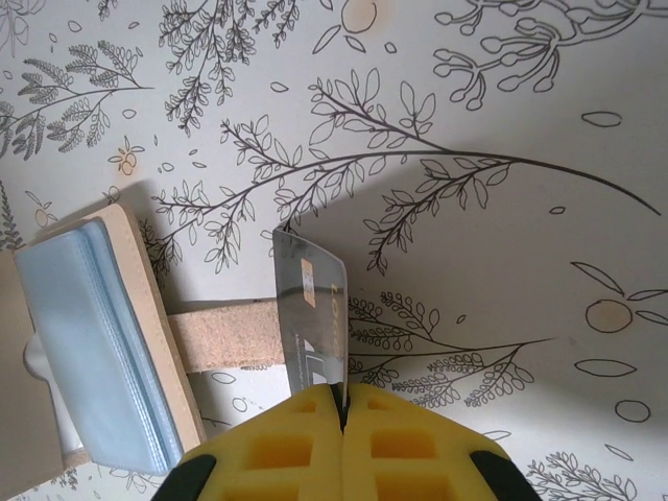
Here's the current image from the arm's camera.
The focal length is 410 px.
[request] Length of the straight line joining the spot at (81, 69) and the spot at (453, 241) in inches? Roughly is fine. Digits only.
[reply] 6
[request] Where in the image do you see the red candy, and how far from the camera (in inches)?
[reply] Red candy not found
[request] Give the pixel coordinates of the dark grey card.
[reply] (308, 303)
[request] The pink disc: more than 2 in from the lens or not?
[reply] No pink disc in view
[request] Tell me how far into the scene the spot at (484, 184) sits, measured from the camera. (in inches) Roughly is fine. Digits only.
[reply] 4
